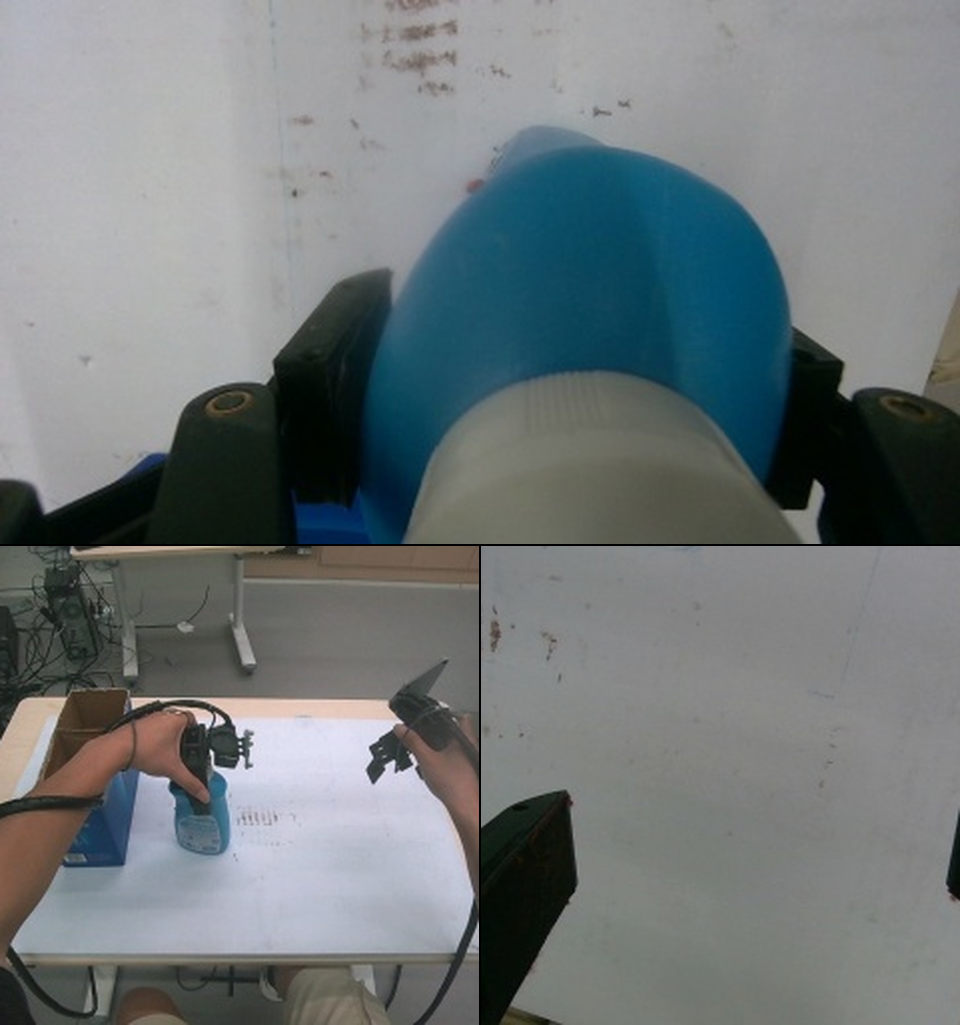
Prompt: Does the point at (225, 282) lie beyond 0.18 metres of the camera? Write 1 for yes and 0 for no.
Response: 1

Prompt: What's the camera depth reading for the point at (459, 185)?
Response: 0.220 metres.

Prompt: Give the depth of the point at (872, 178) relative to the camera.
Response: 0.216 metres.

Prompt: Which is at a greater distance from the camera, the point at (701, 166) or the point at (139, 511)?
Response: The point at (701, 166).

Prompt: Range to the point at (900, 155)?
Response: 0.213 metres.

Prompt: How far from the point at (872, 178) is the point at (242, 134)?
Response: 0.280 metres.

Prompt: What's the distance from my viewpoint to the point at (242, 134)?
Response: 0.218 metres.

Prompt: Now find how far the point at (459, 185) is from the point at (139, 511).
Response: 0.174 metres.

